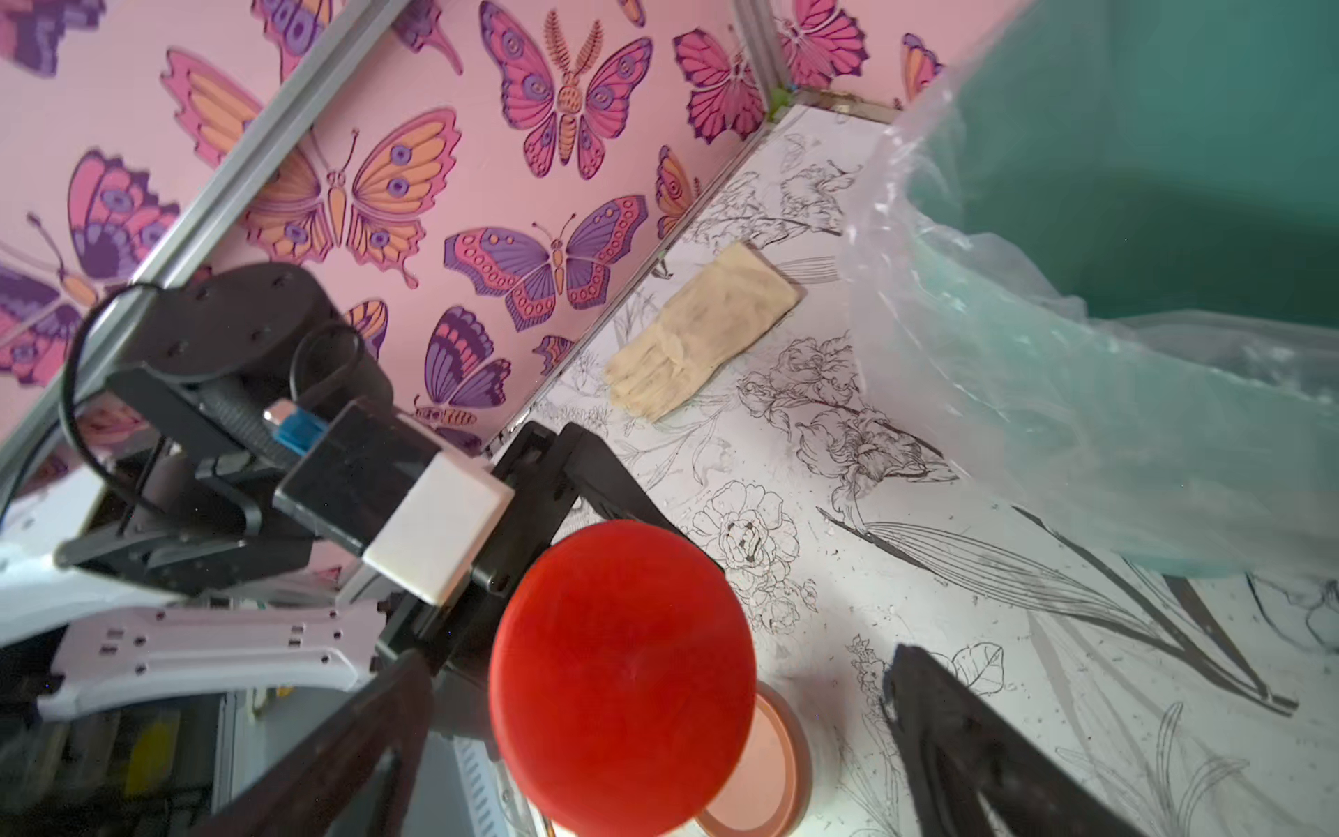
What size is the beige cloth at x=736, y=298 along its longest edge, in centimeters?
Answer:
~24.1 cm
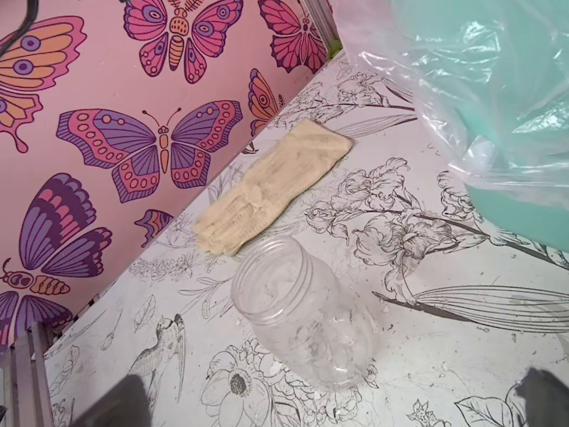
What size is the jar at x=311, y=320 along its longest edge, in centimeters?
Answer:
~13.6 cm
